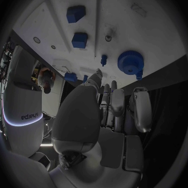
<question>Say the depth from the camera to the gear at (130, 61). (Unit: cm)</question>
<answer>~9.4 cm</answer>
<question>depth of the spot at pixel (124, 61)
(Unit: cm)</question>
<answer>~10.2 cm</answer>
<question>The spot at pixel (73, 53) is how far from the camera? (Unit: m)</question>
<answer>~0.133 m</answer>
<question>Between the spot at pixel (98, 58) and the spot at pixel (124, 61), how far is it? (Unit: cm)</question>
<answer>~6.7 cm</answer>
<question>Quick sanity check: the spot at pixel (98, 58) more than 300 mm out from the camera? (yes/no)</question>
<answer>No</answer>
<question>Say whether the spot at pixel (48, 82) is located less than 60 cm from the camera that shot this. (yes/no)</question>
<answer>No</answer>
